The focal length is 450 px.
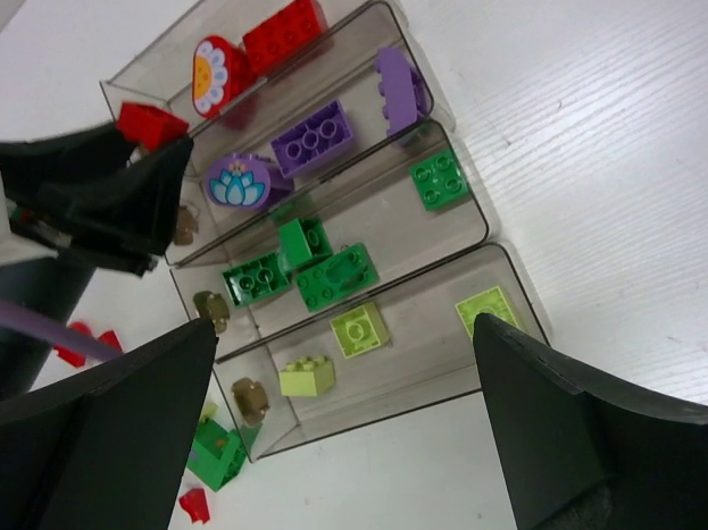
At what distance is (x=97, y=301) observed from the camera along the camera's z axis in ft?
1.565

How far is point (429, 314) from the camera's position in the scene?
330mm

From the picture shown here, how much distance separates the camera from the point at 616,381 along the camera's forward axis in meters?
0.087

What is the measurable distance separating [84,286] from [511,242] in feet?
0.897

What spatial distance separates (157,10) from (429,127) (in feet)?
0.985

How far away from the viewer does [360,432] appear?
363 millimetres

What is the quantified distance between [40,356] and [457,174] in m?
0.275

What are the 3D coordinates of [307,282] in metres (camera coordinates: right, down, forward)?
(-0.036, 0.013, 0.351)

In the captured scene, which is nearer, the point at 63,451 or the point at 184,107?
the point at 63,451

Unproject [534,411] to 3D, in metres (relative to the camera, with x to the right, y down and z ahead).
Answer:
(0.040, 0.032, 0.097)

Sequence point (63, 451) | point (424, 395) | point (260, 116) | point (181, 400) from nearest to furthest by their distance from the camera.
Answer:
point (63, 451)
point (181, 400)
point (424, 395)
point (260, 116)

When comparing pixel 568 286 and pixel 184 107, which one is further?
pixel 184 107

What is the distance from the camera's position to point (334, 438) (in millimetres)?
373

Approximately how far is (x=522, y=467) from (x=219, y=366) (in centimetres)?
27.1

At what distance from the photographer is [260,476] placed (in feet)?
1.342

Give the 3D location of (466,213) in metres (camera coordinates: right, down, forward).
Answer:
(0.078, -0.035, 0.311)

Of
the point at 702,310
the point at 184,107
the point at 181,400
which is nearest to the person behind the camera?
the point at 181,400

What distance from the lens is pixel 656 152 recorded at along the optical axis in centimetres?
26.4

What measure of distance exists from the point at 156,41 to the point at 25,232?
19.0 cm

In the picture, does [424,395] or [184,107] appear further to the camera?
[184,107]

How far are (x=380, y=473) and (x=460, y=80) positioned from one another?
0.304 metres

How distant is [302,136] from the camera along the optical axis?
0.342 m

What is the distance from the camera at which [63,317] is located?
0.859ft
